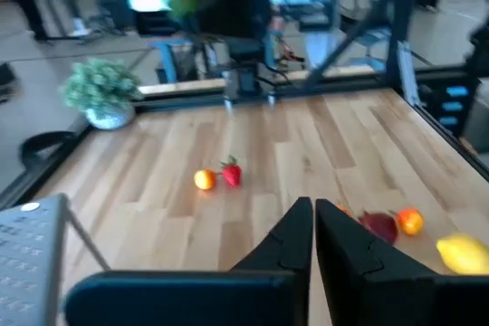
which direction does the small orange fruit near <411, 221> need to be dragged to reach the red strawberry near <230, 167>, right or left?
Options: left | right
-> left
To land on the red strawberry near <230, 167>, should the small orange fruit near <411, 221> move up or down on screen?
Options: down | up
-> up
